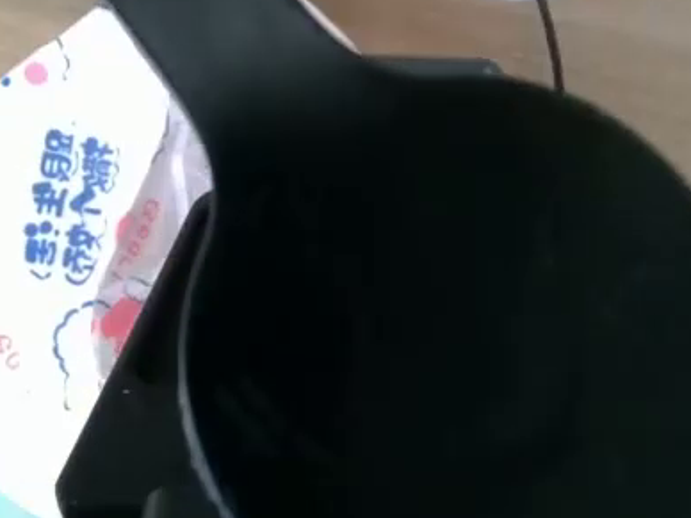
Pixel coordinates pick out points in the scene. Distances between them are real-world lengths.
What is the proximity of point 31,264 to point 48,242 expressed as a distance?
2.0cm

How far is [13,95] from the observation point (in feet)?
1.03

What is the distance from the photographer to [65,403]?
1.264ft

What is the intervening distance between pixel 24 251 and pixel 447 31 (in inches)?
12.01

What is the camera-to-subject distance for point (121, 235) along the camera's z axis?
42.5 centimetres

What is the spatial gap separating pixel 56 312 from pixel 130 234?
0.275ft

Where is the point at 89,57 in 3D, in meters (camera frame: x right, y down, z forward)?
(-0.154, -0.122, 0.330)

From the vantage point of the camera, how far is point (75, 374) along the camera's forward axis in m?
0.39

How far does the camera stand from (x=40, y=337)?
372 millimetres

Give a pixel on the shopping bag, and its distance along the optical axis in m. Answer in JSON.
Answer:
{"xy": [27, 255], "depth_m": 0.369}

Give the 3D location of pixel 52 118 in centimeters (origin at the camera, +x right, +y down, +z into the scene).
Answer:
(-19.4, -9.3, 36.0)

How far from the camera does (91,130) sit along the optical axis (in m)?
0.39

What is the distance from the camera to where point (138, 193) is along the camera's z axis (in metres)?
0.43

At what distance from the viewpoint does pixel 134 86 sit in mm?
390

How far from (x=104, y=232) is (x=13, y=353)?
102mm

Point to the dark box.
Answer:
(130, 437)
